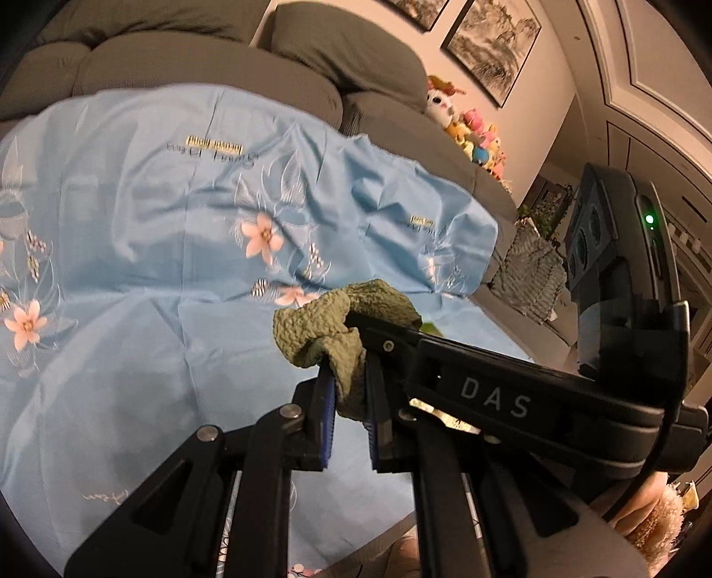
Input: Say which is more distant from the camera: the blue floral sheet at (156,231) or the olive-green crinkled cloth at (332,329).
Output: blue floral sheet
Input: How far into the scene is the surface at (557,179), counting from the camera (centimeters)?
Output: 329.0
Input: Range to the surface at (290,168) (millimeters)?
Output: 439
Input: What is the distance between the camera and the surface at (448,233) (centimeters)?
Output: 76.0
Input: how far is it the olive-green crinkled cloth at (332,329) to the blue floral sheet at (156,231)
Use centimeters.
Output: 39.2
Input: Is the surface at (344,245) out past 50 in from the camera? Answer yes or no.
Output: No
